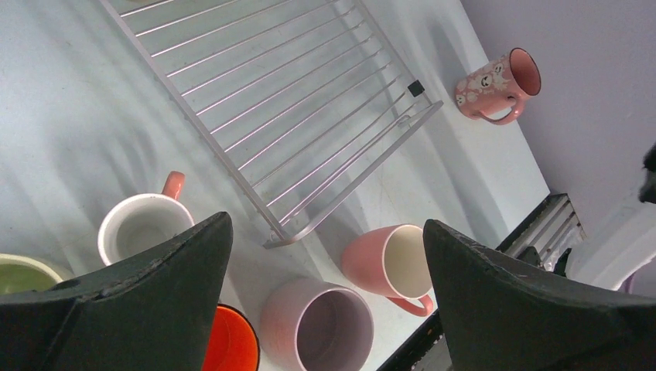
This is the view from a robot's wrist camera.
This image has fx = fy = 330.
Q1. To stack the pink cup at pixel <315, 321> on top of the handle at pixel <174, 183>, which way across the picture must the pink cup at pixel <315, 321> be moved, left or right?
A1. Left

Q2. If you numbered the pink cup at pixel <315, 321> and the handle from left to right, which would get number 1: the handle or the pink cup at pixel <315, 321>?
A2. The handle

